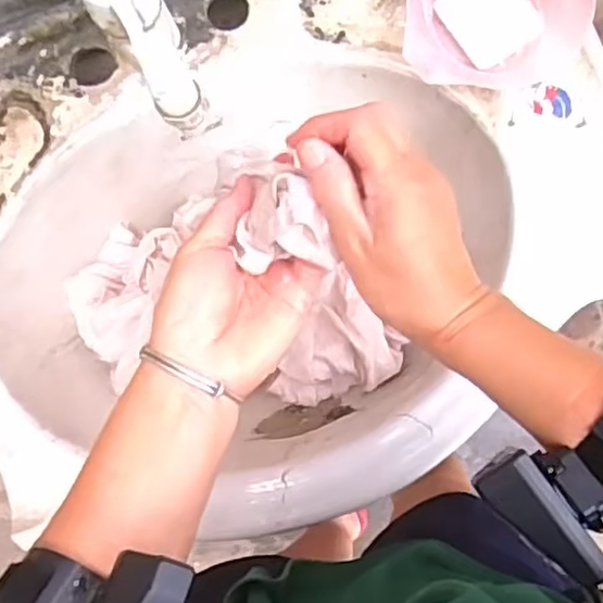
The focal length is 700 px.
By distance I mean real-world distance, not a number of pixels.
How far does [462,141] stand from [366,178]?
0.22 meters

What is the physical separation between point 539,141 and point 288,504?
1.068ft

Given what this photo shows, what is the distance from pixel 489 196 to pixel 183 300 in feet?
0.91

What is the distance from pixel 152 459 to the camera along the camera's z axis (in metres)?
0.35

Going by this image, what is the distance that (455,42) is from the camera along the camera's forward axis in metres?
0.52

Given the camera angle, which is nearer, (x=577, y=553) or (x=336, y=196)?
(x=577, y=553)

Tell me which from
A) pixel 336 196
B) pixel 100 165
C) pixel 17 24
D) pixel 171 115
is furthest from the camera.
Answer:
pixel 100 165

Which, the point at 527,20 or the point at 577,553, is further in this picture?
the point at 527,20

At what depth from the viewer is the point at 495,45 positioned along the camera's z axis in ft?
1.70

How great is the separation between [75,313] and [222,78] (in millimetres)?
220

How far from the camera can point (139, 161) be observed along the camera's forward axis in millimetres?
568

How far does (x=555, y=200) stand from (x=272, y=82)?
0.23 metres

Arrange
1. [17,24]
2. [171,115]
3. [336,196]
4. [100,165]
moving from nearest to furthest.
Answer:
[171,115] → [336,196] → [17,24] → [100,165]

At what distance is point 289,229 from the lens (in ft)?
1.19

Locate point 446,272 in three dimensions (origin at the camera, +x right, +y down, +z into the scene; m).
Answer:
(0.077, -0.016, 0.372)

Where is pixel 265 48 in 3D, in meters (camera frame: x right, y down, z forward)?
(-0.026, -0.185, 0.515)

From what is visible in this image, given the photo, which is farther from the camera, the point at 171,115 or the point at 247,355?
the point at 247,355

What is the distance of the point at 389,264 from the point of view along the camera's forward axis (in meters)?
0.36

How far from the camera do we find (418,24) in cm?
49.0

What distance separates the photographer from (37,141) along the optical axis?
51.2 centimetres

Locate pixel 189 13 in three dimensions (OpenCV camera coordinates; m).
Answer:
(-0.080, -0.207, 0.509)

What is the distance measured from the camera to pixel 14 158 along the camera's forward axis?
1.678ft

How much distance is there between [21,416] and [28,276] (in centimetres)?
10.9
